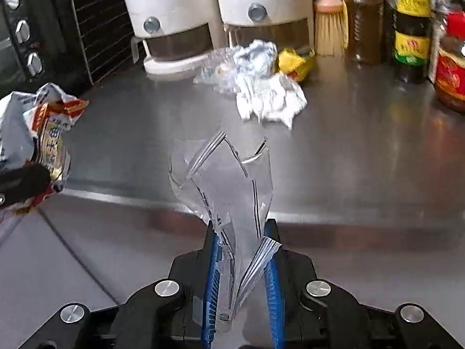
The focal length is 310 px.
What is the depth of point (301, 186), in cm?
25.7
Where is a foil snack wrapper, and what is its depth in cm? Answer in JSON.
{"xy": [23, 132], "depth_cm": 15.0}
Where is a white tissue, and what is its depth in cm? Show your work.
Position in the image: (276, 98)
Endpoints: (237, 92), (306, 104)
Size in the image = sqrt((306 - 237)^2 + (104 - 92)^2) = 70 px
Real size ≈ 8.2 cm
Depth = focal length * real size / size in the image = 310 * 8.2 / 70 = 36.3 cm
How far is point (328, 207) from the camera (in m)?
0.233
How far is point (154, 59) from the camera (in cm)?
55.0
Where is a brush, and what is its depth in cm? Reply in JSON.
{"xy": [329, 9], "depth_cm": 43.7}
